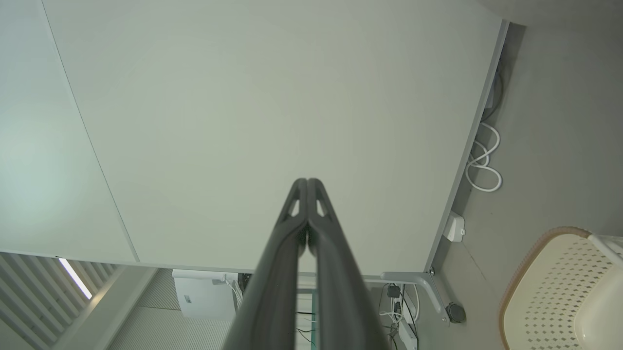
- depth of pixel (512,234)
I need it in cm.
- 61.4 cm
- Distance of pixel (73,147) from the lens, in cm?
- 73.5 cm
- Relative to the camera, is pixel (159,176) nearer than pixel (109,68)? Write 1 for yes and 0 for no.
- 0
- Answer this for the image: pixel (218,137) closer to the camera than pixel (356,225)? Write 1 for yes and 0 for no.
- 1
